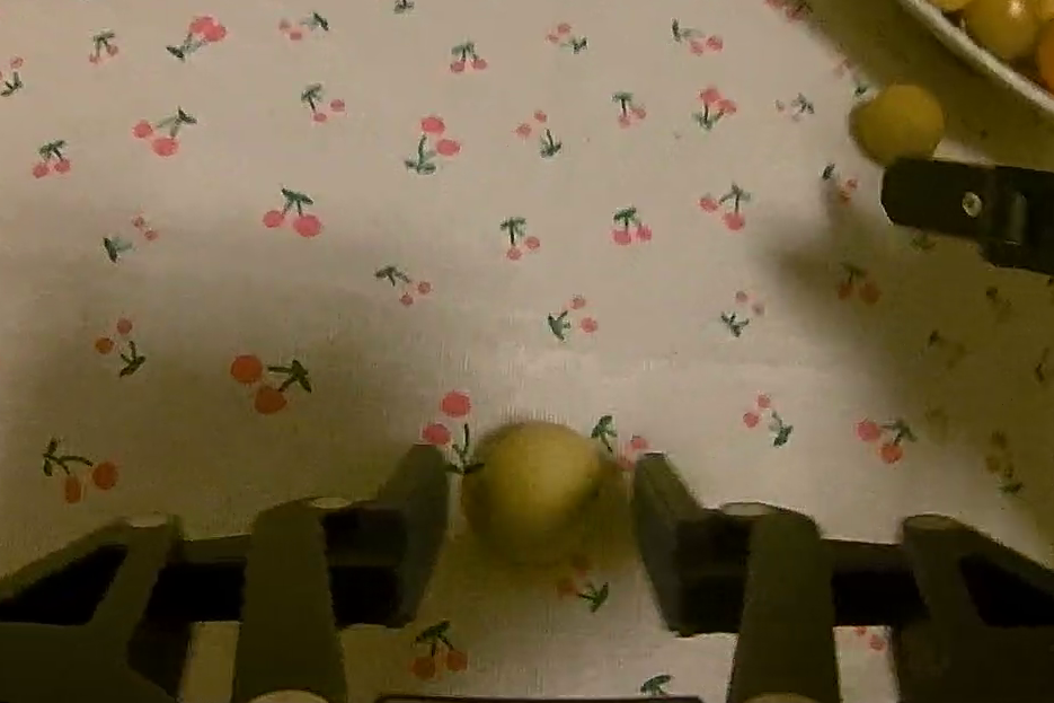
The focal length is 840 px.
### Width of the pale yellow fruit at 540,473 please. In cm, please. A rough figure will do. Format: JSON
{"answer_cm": 2}

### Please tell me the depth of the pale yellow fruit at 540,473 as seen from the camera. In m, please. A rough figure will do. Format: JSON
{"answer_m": 0.15}

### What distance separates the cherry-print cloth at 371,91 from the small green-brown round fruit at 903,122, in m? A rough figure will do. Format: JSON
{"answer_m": 0.16}

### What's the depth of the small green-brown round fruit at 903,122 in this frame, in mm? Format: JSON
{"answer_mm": 241}

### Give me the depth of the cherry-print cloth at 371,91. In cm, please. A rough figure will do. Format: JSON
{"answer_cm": 22}

